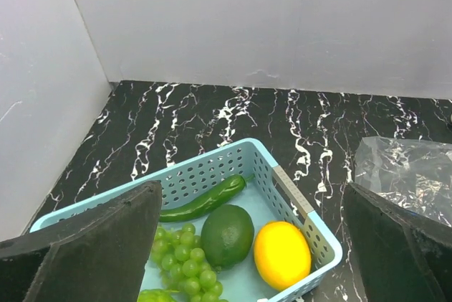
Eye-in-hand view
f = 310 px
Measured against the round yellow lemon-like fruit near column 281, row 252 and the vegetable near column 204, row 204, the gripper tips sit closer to the round yellow lemon-like fruit.
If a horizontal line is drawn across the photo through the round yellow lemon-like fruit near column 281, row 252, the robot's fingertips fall above it.
